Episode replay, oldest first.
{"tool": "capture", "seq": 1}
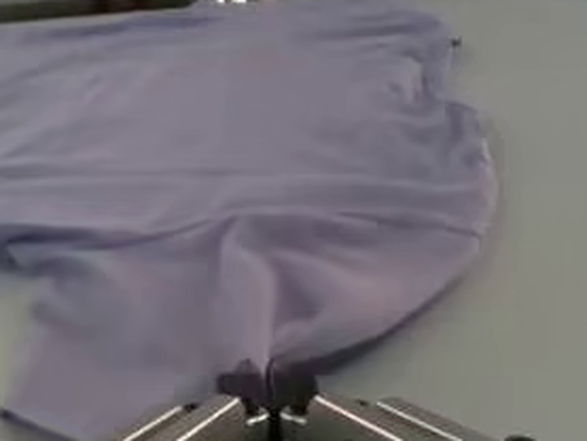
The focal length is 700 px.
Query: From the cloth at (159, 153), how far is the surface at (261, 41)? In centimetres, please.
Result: 19.5 centimeters
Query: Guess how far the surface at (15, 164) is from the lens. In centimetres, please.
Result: 41.5 centimeters
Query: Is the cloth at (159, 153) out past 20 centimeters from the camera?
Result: Yep
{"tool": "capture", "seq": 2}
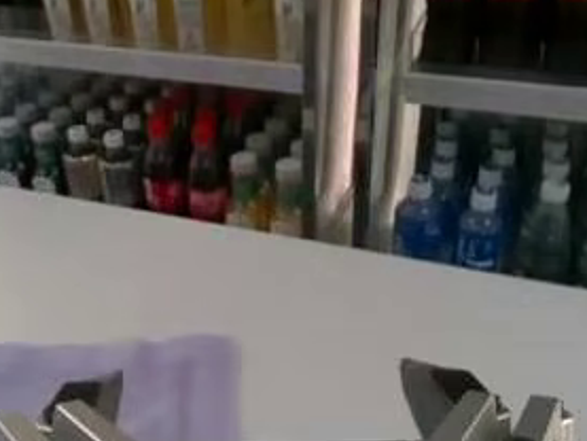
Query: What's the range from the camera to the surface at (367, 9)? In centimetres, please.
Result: 75.5 centimeters
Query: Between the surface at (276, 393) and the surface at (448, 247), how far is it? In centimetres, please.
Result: 68.8 centimeters
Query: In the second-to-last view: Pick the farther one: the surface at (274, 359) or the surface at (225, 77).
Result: The surface at (225, 77)
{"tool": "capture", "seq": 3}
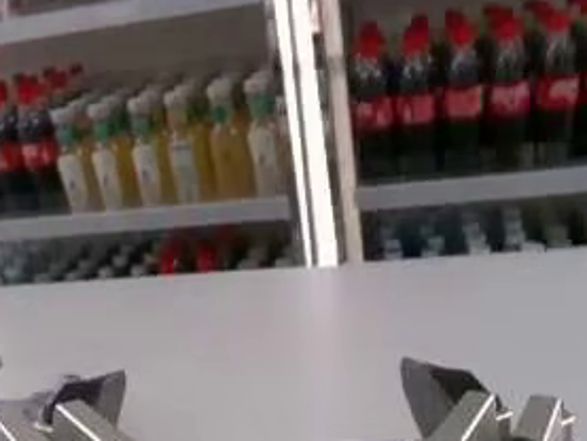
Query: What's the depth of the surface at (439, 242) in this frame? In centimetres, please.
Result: 129.9 centimeters
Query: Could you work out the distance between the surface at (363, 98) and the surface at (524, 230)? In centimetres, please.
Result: 42.2 centimeters
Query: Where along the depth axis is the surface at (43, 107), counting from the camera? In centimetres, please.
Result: 127.4 centimeters
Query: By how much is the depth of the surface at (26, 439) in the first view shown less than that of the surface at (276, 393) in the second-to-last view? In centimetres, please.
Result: 6.0 centimeters
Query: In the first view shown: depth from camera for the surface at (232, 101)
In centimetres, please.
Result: 47.8 centimeters
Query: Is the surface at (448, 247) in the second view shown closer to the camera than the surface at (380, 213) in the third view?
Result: Yep
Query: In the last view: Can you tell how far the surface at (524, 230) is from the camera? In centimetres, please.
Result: 132.7 centimeters
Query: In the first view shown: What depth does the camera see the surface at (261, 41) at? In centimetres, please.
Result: 57.5 centimeters
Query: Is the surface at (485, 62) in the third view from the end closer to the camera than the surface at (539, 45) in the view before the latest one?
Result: Yep
